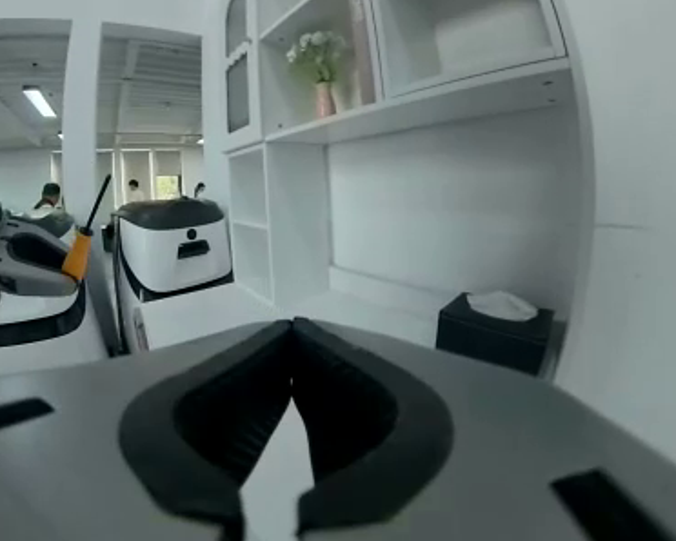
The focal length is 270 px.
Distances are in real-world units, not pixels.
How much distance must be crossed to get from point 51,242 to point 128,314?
3.816 feet

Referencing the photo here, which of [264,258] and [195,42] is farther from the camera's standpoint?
[195,42]

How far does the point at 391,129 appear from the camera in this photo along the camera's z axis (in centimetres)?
63.7

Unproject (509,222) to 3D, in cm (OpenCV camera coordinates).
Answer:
(36.8, -8.4, 55.1)

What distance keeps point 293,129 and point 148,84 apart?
10.212 ft

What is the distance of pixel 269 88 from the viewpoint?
64.4cm

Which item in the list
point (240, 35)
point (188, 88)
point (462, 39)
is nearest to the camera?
point (462, 39)

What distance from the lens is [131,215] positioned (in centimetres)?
106.4

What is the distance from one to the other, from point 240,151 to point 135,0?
5.827 ft

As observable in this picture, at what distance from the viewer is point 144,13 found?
3.419 ft

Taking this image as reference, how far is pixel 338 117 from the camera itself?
1.593 feet

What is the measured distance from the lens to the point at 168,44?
1392 millimetres

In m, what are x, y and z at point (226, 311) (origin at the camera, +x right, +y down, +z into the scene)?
(-0.332, 0.135, 0.812)

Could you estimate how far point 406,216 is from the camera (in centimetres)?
72.8

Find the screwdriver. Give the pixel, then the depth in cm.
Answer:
(79, 253), 22.8 cm

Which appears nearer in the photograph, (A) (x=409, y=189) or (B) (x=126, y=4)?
(A) (x=409, y=189)

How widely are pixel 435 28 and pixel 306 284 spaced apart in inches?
32.28

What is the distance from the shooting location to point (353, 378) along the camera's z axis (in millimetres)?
80
